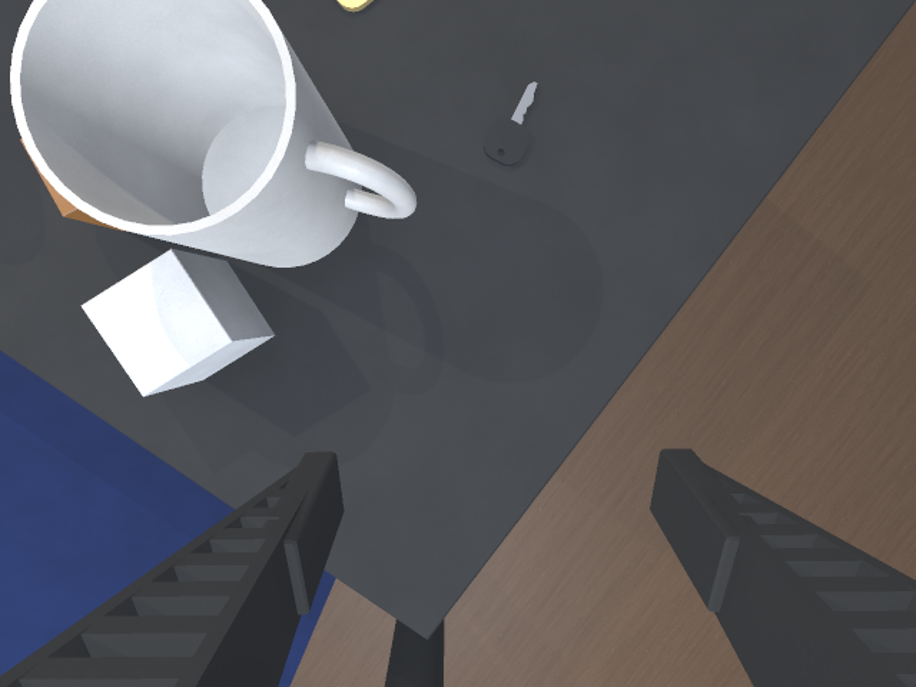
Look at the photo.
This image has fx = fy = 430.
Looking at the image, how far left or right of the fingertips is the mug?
Left: 14.1 cm

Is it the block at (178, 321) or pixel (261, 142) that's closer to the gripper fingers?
The block at (178, 321)

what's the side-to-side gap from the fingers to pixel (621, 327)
Right: 8.2 cm

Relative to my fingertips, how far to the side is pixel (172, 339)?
Left: 13.9 cm

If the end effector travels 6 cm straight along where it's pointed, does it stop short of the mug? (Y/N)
Y

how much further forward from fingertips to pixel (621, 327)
Roughly 13.5 cm

